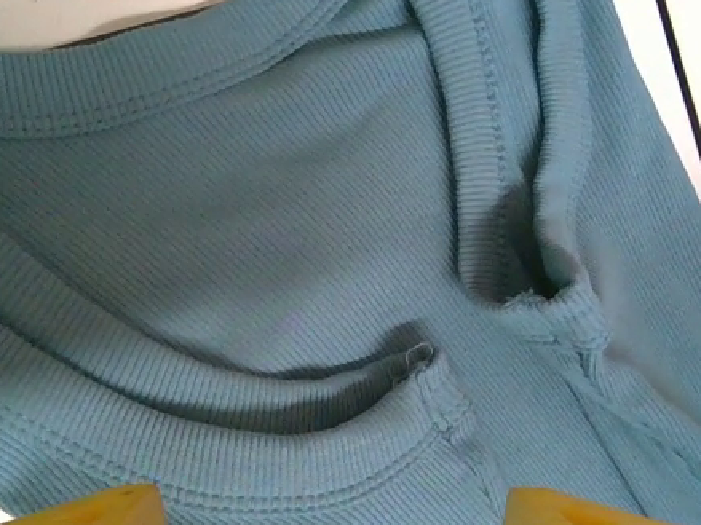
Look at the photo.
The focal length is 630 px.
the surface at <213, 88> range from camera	0.157m
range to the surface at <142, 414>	0.148m
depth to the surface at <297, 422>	0.162m
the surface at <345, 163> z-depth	0.169m
